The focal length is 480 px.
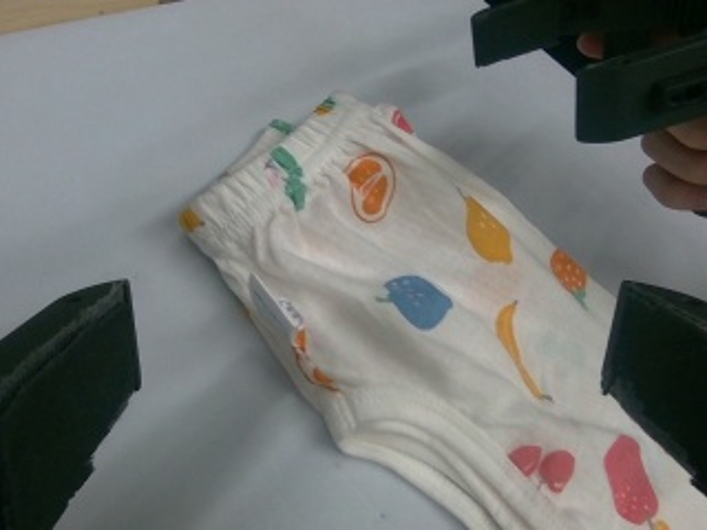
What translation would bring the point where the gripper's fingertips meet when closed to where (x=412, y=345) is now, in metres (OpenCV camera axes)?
(0.017, 0.021, 0.058)

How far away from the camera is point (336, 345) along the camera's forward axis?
0.167 m

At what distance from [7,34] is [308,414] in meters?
0.208

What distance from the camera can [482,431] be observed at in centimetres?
17.6

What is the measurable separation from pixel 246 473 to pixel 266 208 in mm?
88

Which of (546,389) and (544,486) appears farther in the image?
(546,389)

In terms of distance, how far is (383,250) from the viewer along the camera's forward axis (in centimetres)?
18.8

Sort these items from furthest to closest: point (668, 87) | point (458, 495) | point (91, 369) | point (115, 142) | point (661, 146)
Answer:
point (661, 146), point (115, 142), point (458, 495), point (668, 87), point (91, 369)

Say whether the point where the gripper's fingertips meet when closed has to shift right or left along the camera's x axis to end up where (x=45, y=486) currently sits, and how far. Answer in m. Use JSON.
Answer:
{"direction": "left", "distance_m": 0.043}

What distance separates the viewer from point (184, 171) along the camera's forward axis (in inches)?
7.87

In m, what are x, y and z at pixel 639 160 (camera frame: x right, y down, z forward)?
(0.216, -0.079, 0.373)

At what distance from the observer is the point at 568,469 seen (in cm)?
18.9

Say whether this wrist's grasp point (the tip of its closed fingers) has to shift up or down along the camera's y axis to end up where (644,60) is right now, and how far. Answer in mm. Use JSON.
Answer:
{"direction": "up", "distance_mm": 66}

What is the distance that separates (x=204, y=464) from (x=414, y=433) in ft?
0.230

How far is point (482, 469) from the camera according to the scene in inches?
6.77

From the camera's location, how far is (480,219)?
8.37 inches

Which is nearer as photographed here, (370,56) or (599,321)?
(599,321)

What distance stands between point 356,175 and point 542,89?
0.816ft

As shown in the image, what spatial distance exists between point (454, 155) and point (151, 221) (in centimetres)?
17.6

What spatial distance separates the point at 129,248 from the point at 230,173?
47mm

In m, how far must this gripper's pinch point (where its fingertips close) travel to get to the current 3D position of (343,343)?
0.059

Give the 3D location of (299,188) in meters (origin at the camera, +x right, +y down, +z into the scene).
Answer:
(-0.020, -0.028, 0.178)

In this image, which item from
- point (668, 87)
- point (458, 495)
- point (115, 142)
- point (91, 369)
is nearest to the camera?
point (91, 369)

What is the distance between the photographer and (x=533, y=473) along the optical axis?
180mm

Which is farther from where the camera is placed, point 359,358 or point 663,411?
point 359,358

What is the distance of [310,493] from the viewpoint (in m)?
0.152

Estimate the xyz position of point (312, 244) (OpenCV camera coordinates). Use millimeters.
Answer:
(-15, -8, 176)
